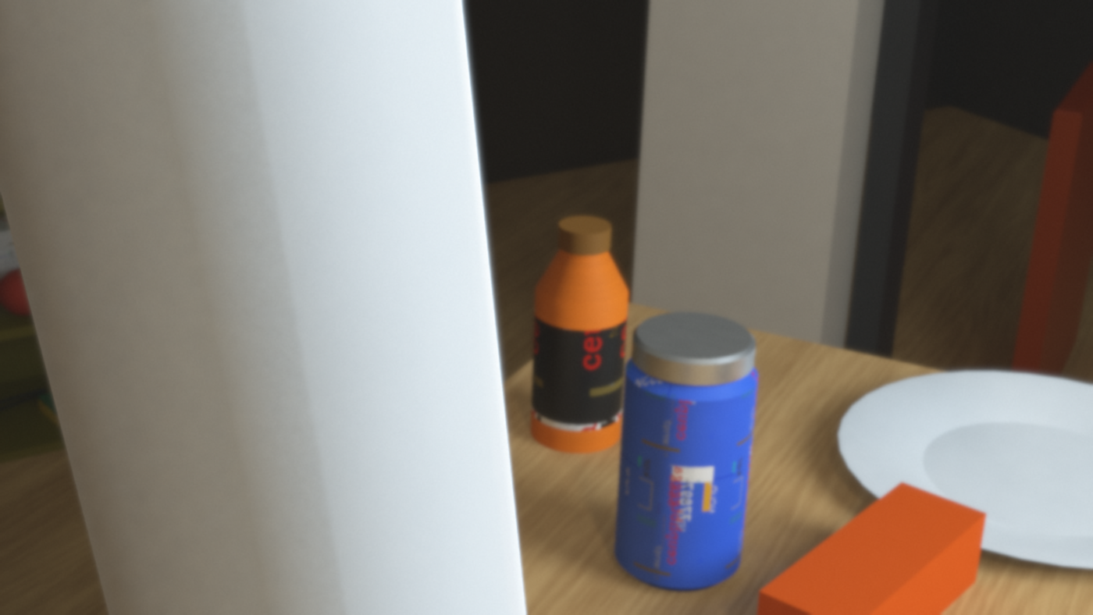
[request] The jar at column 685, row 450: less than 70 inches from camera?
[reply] yes
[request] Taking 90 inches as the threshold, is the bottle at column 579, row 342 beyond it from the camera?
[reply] no
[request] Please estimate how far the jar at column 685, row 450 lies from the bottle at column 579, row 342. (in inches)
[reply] Looks like 6.2 inches.
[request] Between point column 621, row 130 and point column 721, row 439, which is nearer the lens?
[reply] The closer one is point column 721, row 439.
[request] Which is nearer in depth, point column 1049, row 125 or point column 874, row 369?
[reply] Closer: point column 874, row 369
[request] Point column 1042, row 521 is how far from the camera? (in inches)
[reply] 34.9 inches from the camera.
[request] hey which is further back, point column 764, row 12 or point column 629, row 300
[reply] Point column 629, row 300, by depth.
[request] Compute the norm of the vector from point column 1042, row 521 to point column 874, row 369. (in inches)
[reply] Around 8.1 inches.
